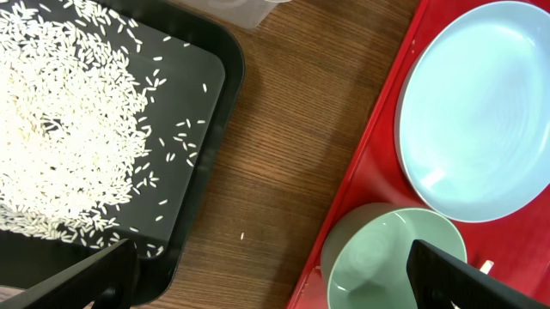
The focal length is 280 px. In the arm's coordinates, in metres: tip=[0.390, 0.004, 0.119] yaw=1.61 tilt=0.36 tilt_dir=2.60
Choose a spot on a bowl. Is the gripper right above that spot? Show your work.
Bowl: at (473, 116)
Where the gripper would land: (242, 173)
Error right in the image ≈ 0.205 m
Error up in the image ≈ 0.046 m
Image right, in the arm's axes = (cos(yaw), sin(yaw)) = (cos(1.61), sin(1.61)) = (-0.039, 0.999)
Image up, in the arm's axes = (-sin(yaw), cos(yaw)) = (-0.999, -0.039)
Move = error right · image right + error up · image up = 0.205 · (-0.039, 0.999) + 0.046 · (-0.999, -0.039) = (-0.054, 0.203) m
Target = tip + move = (0.390, 0.004) + (-0.054, 0.203) = (0.336, 0.207) m
Length of the move = √((-0.054)² + 0.203²) = 0.210 m
Lined up (within 0.02 m)? 0.210 ≥ 0.02, so no
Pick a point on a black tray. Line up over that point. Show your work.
Black tray: at (35, 258)
Where the gripper would land: (242, 173)
Error right in the image ≈ -0.141 m
Error up in the image ≈ -0.051 m
Image right, in the arm's axes = (cos(yaw), sin(yaw)) = (cos(1.61), sin(1.61)) = (-0.039, 0.999)
Image up, in the arm's axes = (-sin(yaw), cos(yaw)) = (-0.999, -0.039)
Move = error right · image right + error up · image up = -0.141 · (-0.039, 0.999) + (-0.051) · (-0.999, -0.039) = (0.056, -0.139) m
Target = tip + move = (0.390, 0.004) + (0.056, -0.139) = (0.446, -0.135) m
Length of the move = √(0.056² + (-0.139)²) = 0.150 m
Already lined up (within 0.02 m)? 0.150 ≥ 0.02, so no
